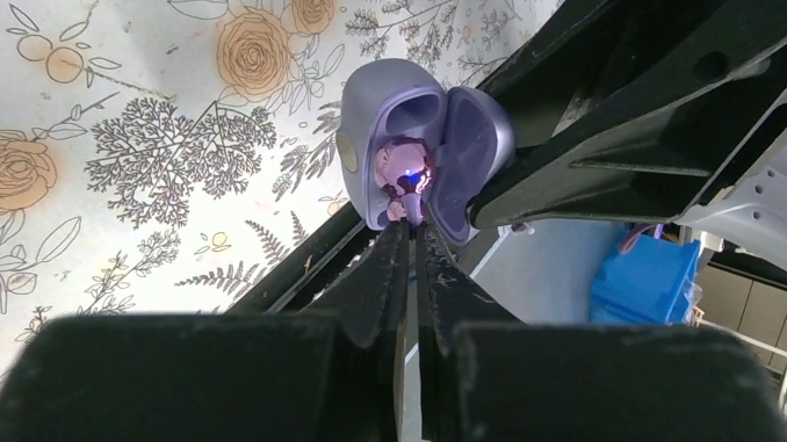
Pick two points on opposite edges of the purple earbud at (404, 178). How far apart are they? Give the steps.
Actual span: about 1.6 cm
Opposite edges: (375, 171), (428, 185)
Apparent span = sqrt((428 - 375)^2 + (185 - 171)^2) = 55 px
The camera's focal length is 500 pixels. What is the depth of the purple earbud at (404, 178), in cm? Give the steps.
Distance from the camera = focal length * actual span / apparent span = 500 * 1.6 / 55 = 14.5 cm
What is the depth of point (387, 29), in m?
0.297
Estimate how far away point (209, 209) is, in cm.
23.5
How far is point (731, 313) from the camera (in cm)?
455.9
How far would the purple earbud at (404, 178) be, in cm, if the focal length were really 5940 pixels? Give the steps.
Distance from the camera = focal length * actual span / apparent span = 5940 * 1.6 / 55 = 172.8 cm
